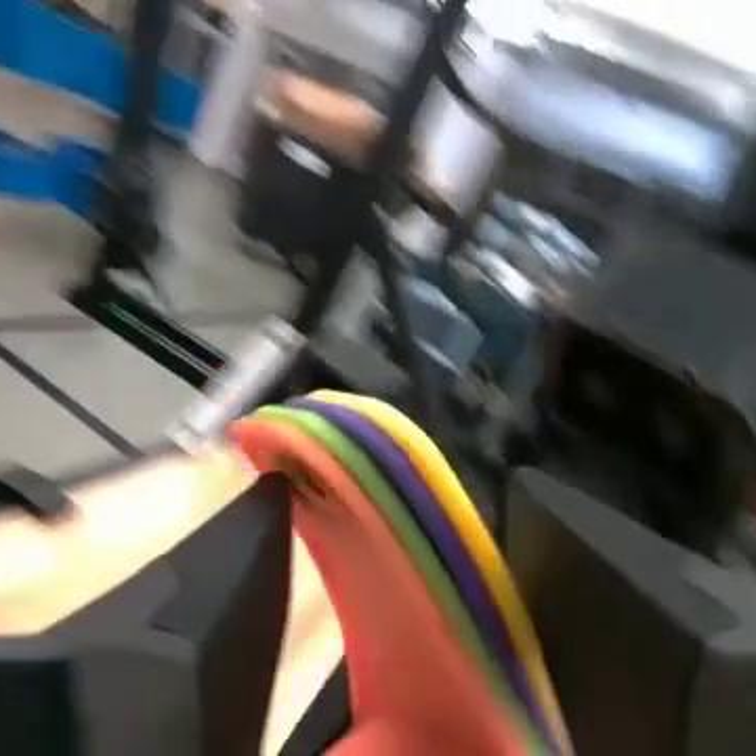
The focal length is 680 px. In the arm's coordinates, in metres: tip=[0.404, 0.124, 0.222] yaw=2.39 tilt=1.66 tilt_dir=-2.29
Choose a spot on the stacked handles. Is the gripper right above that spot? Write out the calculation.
Stacked handles: pixel (393, 528)
Spot straight below the gripper: below the picture
Offset right in the picture ≈ -0.002 m
Offset up in the picture ≈ -0.015 m (as if seen from straight overhead; perspective puts the point's pixel above the landing spot)
Picture right, in the arm's axes = (cos(yaw), sin(yaw)) = (cos(2.39), sin(2.39)) = (-0.731, 0.683)
Picture up, in the arm's axes = (-sin(yaw), cos(yaw)) = (-0.683, -0.731)
Move = offset right · picture right + offset up · picture up = -0.002 · (-0.731, 0.683) + (-0.015) · (-0.683, -0.731) = (0.012, 0.010) m
Target = tip + move = (0.404, 0.124) + (0.012, 0.010) = (0.416, 0.134) m
Length of the move = √(0.012² + 0.010²) = 0.016 m
Lined up (within 0.02 m)? 0.016 < 0.02, so yes
